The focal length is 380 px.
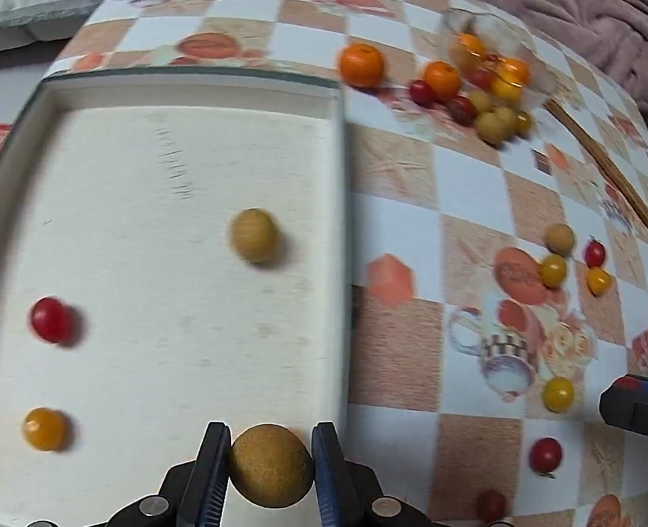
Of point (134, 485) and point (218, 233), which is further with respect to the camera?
point (218, 233)

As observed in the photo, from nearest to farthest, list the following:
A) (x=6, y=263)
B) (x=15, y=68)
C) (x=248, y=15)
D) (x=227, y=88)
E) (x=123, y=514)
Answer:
(x=123, y=514)
(x=6, y=263)
(x=227, y=88)
(x=248, y=15)
(x=15, y=68)

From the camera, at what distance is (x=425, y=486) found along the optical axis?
0.18 m

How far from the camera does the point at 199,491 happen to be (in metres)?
0.07

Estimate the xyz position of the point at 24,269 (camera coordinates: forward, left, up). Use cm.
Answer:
(17.2, 17.0, 0.5)

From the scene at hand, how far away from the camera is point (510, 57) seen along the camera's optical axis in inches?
13.51

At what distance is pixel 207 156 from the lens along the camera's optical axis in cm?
22.6

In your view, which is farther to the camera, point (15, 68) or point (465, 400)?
point (15, 68)

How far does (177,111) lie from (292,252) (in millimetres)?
132

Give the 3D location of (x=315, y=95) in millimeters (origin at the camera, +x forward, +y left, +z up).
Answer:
(244, 2, 115)

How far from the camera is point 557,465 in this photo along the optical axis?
0.18 m

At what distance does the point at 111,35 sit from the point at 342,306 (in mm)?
326

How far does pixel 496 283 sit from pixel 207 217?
0.607ft

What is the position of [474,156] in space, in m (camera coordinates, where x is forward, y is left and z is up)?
(0.283, -0.120, 0.088)

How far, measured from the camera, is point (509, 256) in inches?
9.85

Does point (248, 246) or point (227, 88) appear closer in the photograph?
point (248, 246)

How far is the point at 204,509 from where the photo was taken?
68 mm

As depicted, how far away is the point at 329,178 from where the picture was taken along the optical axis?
0.24 meters

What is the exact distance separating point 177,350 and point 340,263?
93 mm

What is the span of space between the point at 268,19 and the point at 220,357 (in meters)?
0.31

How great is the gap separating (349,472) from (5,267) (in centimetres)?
21.9

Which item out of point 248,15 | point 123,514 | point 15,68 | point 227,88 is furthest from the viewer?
point 15,68

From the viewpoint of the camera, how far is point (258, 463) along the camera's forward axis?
0.10 metres
